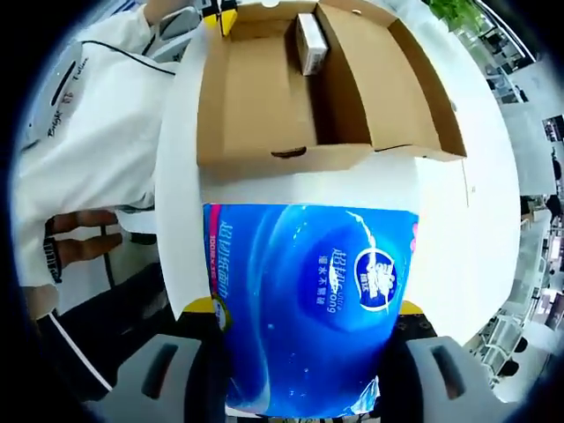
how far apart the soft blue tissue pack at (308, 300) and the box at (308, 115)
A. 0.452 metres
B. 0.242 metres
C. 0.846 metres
B. 0.242 metres
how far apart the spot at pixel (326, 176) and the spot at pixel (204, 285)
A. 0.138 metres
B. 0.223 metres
B. 0.223 metres
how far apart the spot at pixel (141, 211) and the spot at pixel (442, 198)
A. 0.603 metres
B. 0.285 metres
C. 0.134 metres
A. 0.603 metres
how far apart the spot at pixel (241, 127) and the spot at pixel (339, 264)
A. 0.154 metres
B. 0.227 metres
B. 0.227 metres
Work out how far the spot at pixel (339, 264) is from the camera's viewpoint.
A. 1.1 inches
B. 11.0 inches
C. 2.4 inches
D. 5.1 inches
C. 2.4 inches
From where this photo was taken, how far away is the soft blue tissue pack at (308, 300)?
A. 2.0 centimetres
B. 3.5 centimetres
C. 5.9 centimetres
C. 5.9 centimetres
